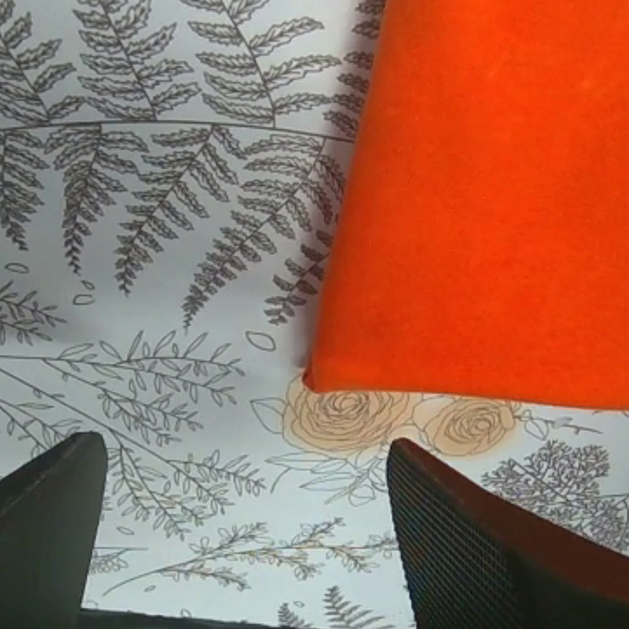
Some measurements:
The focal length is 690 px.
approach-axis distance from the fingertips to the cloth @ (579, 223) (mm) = 41
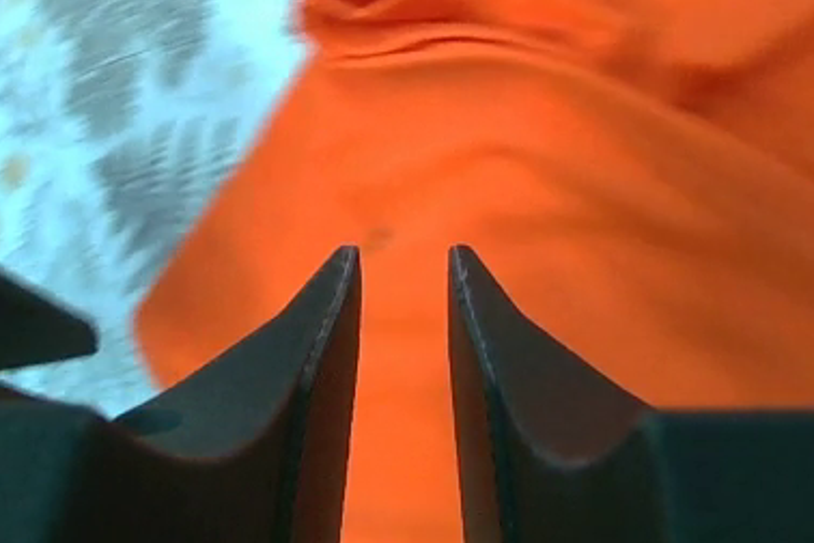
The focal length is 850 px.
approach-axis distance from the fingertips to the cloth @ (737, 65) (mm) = 74
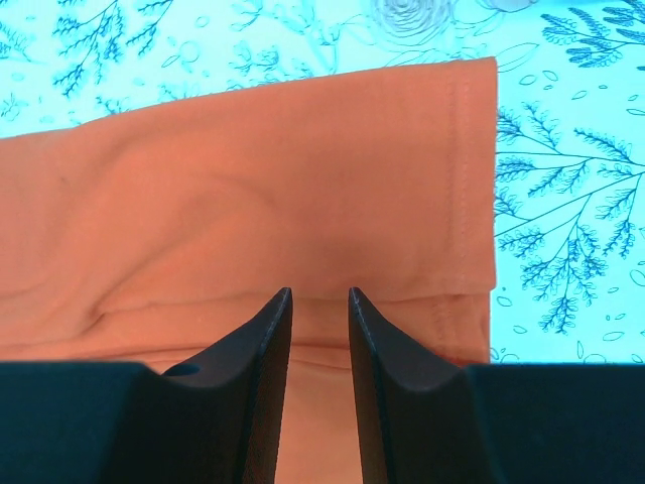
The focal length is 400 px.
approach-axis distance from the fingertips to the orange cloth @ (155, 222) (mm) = 49
